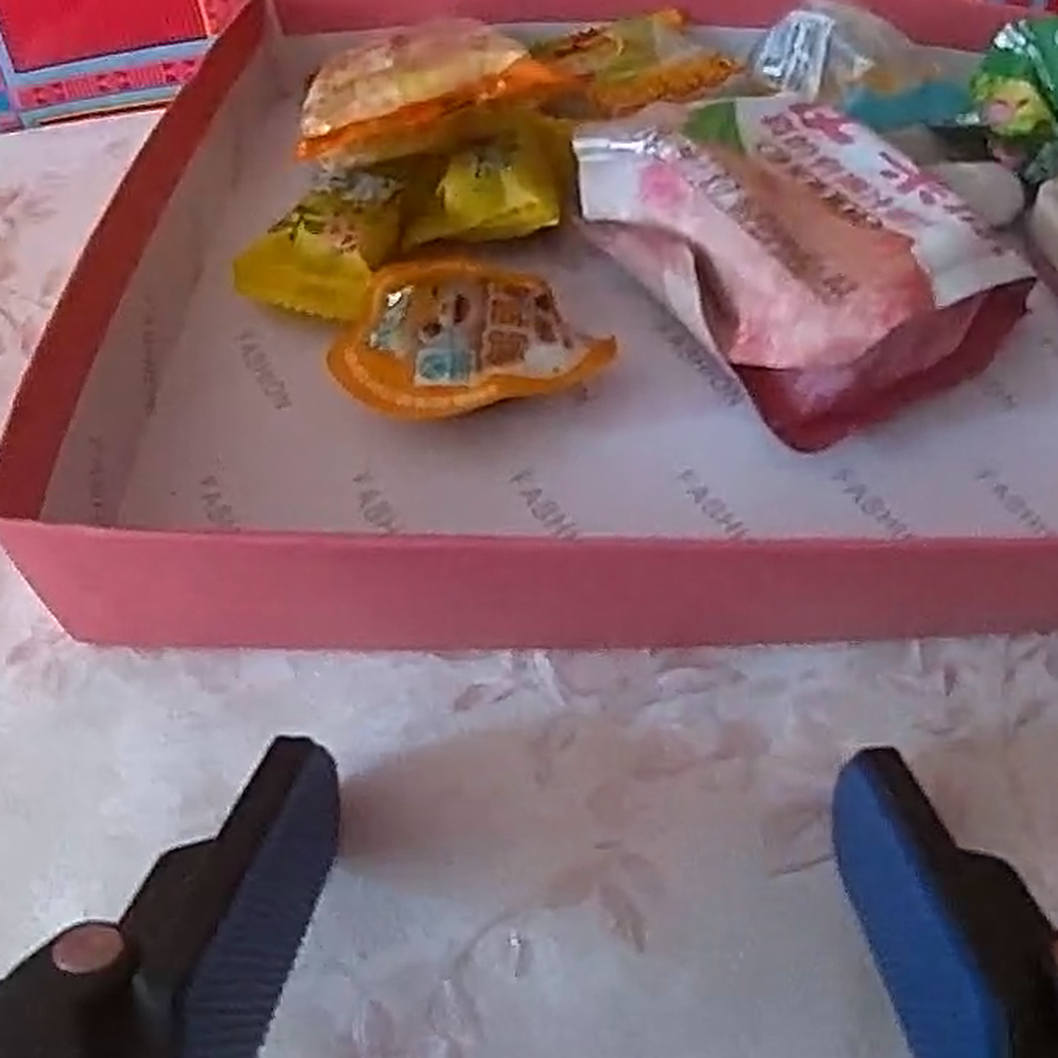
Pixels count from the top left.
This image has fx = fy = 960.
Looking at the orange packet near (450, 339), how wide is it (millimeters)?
Probably around 39 mm.
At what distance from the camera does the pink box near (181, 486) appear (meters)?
0.153 m, roughly.
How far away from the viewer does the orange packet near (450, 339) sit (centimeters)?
Its depth is about 14.8 cm.
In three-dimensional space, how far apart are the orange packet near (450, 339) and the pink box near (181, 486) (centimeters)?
Best guess: 5.3 cm.
